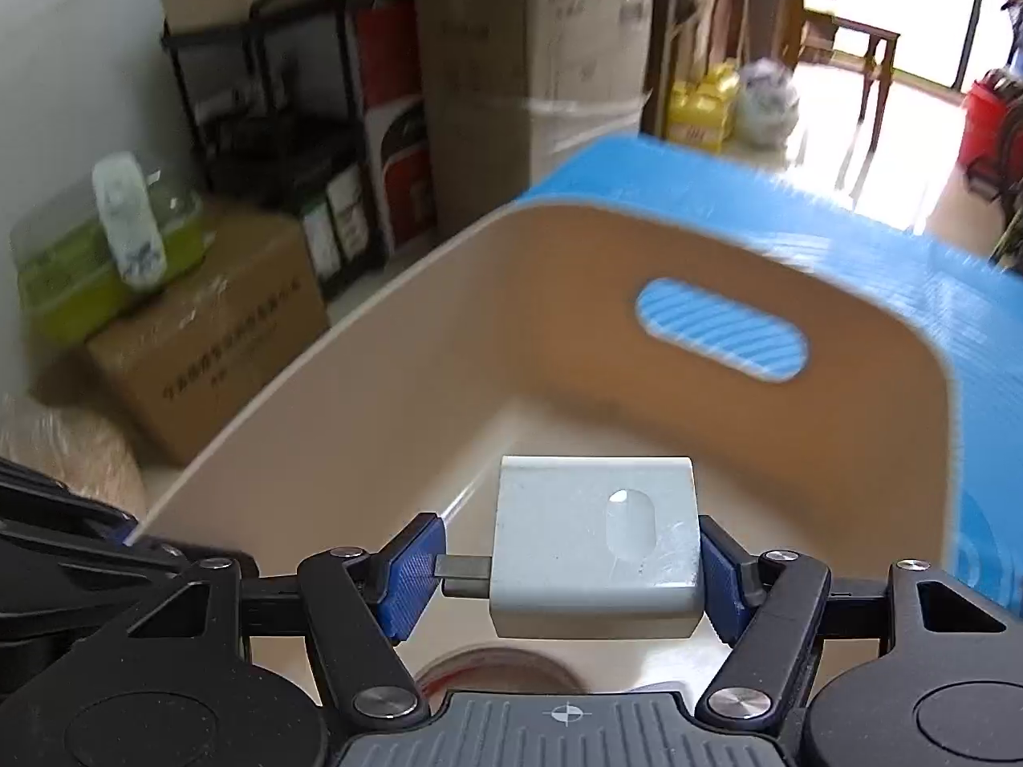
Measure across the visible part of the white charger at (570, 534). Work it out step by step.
Physical span: about 4.0 cm
Edges: (570, 457), (570, 639)
Span in the image = 639 - 457 = 182 px
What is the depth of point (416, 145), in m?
1.07
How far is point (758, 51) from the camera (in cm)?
173.2
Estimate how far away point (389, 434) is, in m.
0.24
